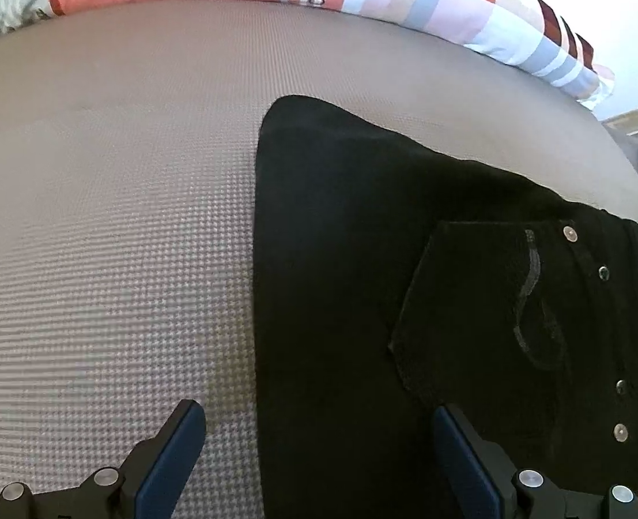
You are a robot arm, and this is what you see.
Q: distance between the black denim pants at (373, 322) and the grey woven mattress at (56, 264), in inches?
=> 5.7
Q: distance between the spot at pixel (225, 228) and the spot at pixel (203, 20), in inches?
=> 11.1
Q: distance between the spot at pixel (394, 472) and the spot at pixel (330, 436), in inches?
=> 1.0
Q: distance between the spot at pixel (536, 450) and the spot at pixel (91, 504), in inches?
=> 6.0
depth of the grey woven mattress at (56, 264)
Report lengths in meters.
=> 0.135
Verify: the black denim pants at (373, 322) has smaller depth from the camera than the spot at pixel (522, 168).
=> yes
